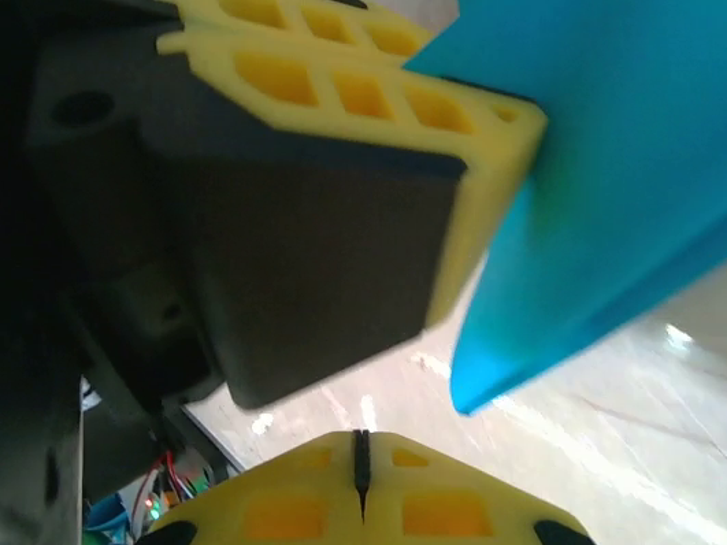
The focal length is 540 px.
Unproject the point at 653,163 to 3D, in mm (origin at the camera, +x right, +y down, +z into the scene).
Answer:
(44, -17, 82)

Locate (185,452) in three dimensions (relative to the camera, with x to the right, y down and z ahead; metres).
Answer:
(-0.121, 0.122, 0.365)

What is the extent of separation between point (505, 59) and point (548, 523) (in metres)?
0.068

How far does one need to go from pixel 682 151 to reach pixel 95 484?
38.6cm

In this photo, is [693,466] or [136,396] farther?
[693,466]

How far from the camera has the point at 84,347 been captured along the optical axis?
0.227 ft

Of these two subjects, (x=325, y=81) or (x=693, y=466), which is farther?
(x=693, y=466)

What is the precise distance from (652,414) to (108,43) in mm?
109

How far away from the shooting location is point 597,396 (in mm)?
112

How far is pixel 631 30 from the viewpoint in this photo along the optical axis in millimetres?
78

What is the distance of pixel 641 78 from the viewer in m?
0.079

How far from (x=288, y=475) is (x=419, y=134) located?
1.93 inches

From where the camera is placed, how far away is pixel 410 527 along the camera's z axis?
7.0 cm

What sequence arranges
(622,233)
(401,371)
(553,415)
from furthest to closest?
1. (401,371)
2. (553,415)
3. (622,233)

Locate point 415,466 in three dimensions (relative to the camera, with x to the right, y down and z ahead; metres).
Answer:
(0.007, 0.028, 0.078)

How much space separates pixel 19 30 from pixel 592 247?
8.7cm

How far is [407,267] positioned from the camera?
0.073 m

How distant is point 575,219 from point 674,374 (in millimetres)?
35

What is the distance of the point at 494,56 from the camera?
0.283 feet

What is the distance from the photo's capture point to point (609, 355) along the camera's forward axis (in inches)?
4.18

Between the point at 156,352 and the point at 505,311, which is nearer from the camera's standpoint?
the point at 156,352

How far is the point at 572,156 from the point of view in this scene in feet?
0.293

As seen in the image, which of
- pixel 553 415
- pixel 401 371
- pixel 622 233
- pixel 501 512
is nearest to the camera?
pixel 501 512
